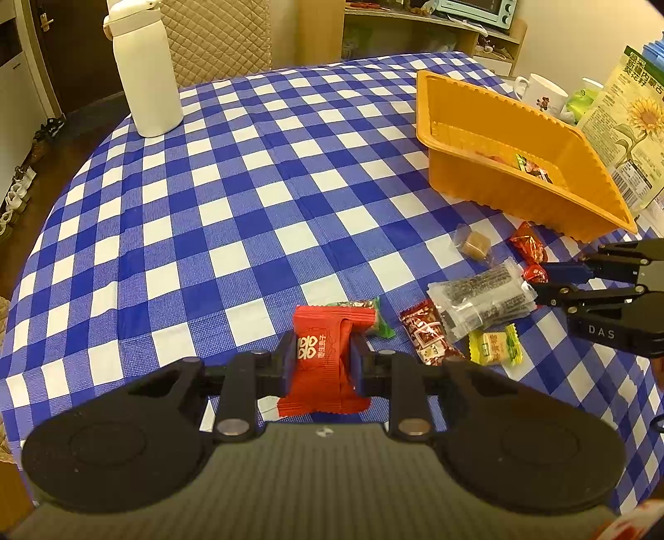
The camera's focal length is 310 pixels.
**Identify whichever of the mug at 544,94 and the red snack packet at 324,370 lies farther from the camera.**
mug

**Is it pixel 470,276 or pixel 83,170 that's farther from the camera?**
pixel 83,170

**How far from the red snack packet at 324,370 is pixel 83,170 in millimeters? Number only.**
388

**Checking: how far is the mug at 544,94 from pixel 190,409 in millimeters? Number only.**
621

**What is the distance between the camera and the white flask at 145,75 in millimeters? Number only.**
269

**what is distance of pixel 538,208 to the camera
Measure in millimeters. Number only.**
253

